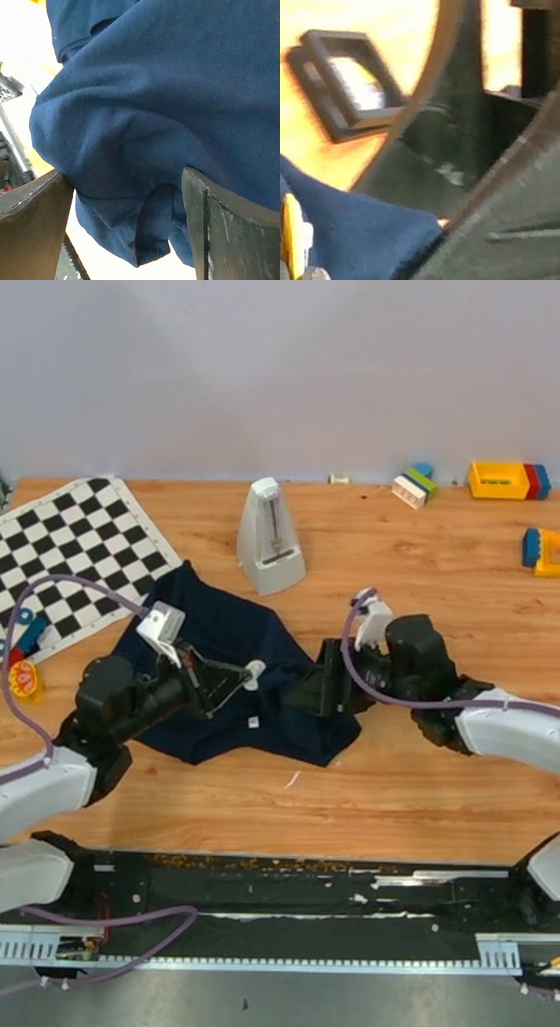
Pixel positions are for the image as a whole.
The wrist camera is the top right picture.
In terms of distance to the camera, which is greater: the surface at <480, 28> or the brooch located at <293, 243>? the surface at <480, 28>
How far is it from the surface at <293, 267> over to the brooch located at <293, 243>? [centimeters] 0.7 cm
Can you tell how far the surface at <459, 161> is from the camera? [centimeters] 27.4 cm
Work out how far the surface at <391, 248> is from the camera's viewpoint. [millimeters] 180 mm
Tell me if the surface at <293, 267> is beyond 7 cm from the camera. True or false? true
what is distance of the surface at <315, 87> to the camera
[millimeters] 392 mm
